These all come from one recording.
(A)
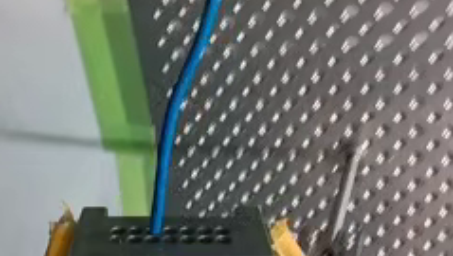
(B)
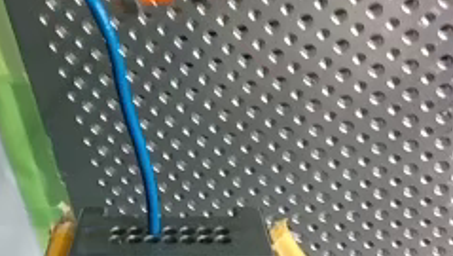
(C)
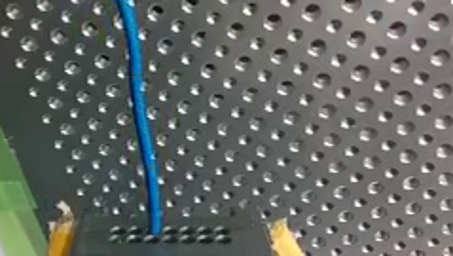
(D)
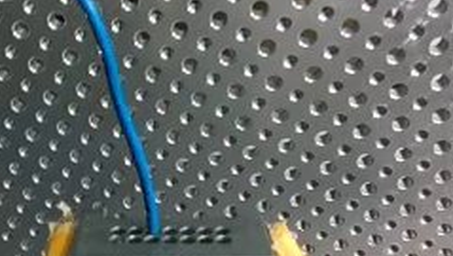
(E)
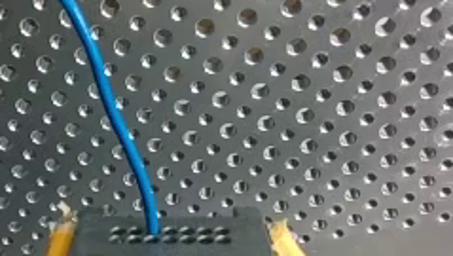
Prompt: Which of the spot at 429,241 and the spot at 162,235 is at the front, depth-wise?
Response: spot at 162,235

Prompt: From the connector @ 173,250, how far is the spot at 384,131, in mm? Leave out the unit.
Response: 226

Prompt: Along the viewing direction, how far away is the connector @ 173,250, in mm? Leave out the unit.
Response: 112

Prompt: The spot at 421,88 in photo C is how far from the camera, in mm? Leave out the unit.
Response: 330

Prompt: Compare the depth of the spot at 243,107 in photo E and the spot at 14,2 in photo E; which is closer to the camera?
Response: spot at 14,2 in photo E

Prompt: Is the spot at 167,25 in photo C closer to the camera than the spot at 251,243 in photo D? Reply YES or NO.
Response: NO.

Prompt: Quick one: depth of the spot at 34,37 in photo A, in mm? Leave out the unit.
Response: 453

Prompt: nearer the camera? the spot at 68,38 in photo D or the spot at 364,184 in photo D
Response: spot at 68,38 in photo D

